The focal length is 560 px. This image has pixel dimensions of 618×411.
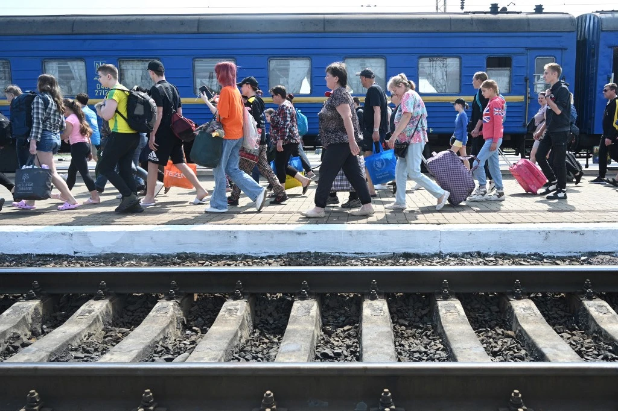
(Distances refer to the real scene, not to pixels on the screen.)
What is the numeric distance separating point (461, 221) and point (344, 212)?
155cm

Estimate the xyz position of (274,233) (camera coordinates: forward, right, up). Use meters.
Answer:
(5.44, -0.33, -0.27)

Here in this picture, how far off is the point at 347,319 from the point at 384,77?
10.1 m

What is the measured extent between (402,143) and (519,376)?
457 centimetres

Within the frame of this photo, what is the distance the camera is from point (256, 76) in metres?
13.2

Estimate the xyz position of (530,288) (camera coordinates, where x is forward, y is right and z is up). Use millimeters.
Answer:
(4172, 1640, -615)

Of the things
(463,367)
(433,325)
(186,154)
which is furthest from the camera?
(186,154)

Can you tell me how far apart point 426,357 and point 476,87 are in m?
6.08

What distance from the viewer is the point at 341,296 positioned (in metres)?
4.27

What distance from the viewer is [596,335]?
3.54m

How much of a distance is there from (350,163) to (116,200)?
423cm

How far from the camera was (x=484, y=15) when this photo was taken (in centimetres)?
1348

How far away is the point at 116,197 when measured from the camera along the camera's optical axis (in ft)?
30.4

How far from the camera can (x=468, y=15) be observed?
43.7ft

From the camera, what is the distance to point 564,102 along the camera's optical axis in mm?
7668

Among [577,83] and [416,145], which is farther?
[577,83]

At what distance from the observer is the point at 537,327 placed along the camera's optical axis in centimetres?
350

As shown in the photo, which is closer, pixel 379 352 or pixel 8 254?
pixel 379 352

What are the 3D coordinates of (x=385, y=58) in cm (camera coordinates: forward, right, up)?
(1321, 179, 346)

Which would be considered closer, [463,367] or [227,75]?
[463,367]

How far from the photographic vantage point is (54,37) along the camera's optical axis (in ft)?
43.4

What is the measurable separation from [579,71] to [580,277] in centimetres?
1173

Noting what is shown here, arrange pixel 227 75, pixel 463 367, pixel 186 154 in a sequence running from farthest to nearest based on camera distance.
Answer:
pixel 186 154 → pixel 227 75 → pixel 463 367
